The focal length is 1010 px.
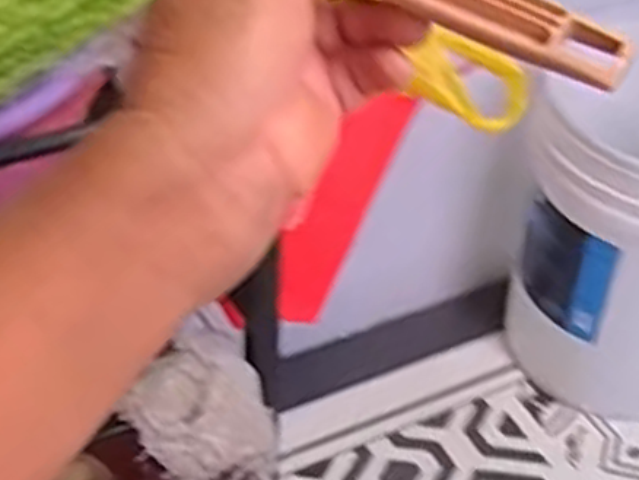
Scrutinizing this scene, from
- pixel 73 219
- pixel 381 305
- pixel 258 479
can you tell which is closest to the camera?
pixel 73 219

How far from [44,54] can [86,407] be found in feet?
0.970

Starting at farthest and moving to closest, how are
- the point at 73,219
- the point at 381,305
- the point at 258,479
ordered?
the point at 381,305 → the point at 258,479 → the point at 73,219

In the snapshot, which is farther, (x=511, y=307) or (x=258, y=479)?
(x=511, y=307)

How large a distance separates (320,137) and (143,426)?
397 mm

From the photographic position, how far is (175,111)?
0.979 feet

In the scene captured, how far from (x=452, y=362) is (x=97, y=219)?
0.984 metres

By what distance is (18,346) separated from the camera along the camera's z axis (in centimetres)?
29.9

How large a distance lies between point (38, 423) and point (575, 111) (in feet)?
2.970

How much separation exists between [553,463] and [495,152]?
1.198 ft

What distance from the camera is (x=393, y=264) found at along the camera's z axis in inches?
49.15

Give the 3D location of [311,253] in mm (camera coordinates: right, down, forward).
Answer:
(-6, 11, 791)

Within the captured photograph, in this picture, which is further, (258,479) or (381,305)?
(381,305)

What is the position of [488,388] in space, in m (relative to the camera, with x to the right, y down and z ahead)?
(0.207, 0.183, 1.216)

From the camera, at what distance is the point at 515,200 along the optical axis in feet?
3.983

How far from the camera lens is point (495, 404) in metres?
1.199

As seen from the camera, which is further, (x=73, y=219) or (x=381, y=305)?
(x=381, y=305)

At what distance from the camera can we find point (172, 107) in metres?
0.298

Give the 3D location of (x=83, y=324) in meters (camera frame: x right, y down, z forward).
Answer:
(-0.070, 0.025, 0.305)

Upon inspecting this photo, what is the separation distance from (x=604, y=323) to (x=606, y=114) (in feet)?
0.799

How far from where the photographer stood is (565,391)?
1.209 m

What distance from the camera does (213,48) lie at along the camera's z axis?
30.3 centimetres

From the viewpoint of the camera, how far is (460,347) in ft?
4.137
